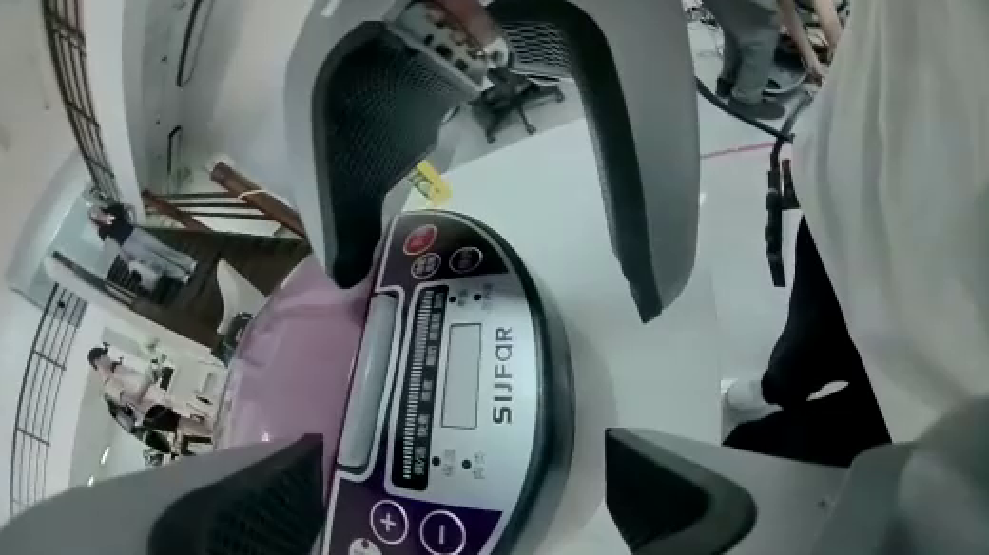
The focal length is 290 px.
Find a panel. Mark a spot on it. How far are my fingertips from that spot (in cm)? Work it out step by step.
Where the fingertips would meet: at (479, 428), depth ≈ 11.0 cm
Panel: at (457, 390), depth ≈ 9.9 cm
Ahead = object depth - fingertip depth = 9.9 - 11.0 = -1.1 cm
Right of the fingertips ≈ -0.9 cm
Down from the fingertips ≈ -2.0 cm
Total distance = √(ahead² + right² + down²) = √((-1.1)² + (-0.9)² + (-2.0)²) = 2.5 cm
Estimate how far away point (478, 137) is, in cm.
207.8
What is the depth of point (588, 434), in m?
0.241
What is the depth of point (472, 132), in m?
2.015
